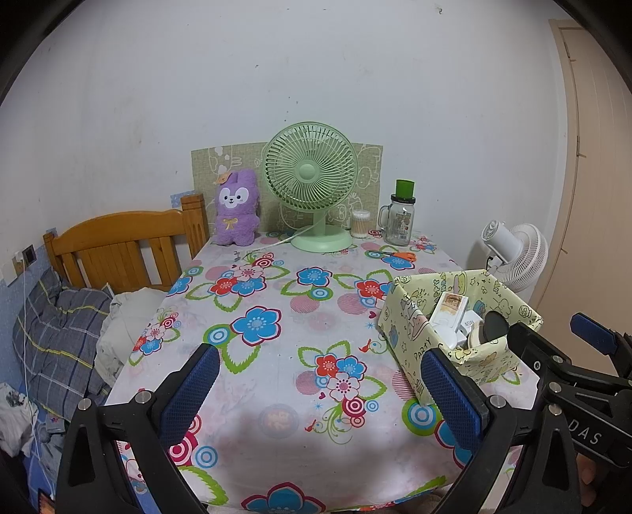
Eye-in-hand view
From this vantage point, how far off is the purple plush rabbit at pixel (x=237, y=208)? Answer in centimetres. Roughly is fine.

62 cm from the camera.

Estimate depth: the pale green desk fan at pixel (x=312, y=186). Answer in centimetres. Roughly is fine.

Approximately 51 cm.

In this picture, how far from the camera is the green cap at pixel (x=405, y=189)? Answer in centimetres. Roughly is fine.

About 60 cm from the camera.

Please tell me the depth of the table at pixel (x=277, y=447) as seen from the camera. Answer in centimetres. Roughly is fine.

21 cm from the camera.

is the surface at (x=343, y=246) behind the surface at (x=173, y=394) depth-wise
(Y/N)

Y.

